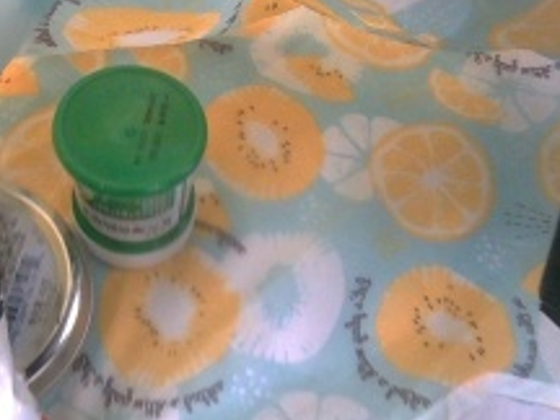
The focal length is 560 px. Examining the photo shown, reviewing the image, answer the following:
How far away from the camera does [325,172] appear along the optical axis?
213 millimetres

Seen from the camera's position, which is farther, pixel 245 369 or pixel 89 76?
pixel 245 369

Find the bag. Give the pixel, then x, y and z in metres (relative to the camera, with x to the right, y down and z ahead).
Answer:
(405,175), at (0.047, -0.013, 0.218)

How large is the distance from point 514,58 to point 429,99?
1.59 inches

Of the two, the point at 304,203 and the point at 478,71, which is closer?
the point at 304,203

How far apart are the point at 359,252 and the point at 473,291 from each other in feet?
0.138

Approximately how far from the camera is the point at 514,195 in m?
0.220

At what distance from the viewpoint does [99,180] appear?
0.142m

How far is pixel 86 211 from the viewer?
0.537 feet

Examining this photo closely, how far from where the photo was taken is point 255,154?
8.32 inches

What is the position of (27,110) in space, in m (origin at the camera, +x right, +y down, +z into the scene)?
(-0.092, -0.036, 0.198)

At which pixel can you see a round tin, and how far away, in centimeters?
(45, 286), 15.2 centimeters

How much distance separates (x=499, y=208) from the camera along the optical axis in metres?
0.218

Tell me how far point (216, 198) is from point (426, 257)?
0.077 m

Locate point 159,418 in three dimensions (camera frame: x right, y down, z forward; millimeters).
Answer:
(-36, 62, 160)

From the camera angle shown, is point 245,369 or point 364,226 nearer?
point 245,369

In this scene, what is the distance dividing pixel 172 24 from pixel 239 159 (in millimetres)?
56

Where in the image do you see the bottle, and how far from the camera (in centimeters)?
[128,164], 14.4 centimeters

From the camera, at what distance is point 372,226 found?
206 millimetres

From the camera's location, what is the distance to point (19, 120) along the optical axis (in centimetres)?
19.6
